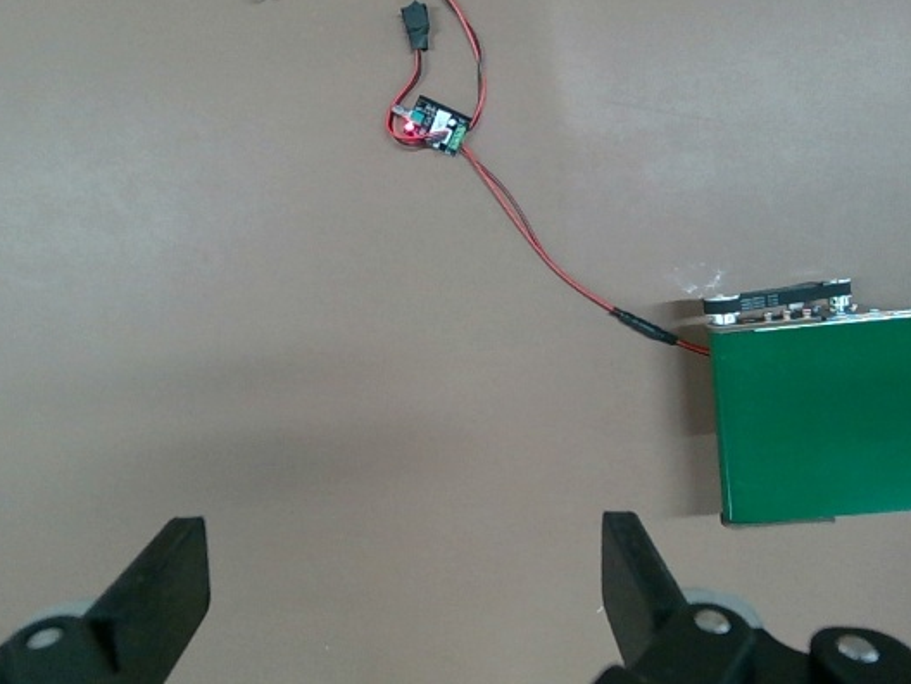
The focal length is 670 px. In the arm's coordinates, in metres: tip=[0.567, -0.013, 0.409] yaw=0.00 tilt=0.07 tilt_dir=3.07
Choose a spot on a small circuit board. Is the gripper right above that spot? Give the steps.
Small circuit board: pixel (447, 126)
Where the gripper would land: (473, 308)
Offset right in the picture: about -0.019 m
Offset up in the picture: about 0.155 m
Picture right, in the arm's axes = (cos(yaw), sin(yaw)) = (cos(0.00), sin(0.00)) = (1.000, 0.000)
Picture up, in the arm's axes = (-sin(yaw), cos(yaw)) = (0.000, 1.000)
Move = offset right * picture right + offset up * picture up = -0.019 * (1.000, 0.000) + 0.155 * (0.000, 1.000) = (-0.019, 0.155) m
Goal = tip + move = (0.567, -0.013) + (-0.019, 0.155) = (0.548, 0.142) m
Length of the move = sqrt((-0.019)^2 + 0.155^2) = 0.156 m
Lined up (within 0.02 m)? 0.156 >= 0.02, so no
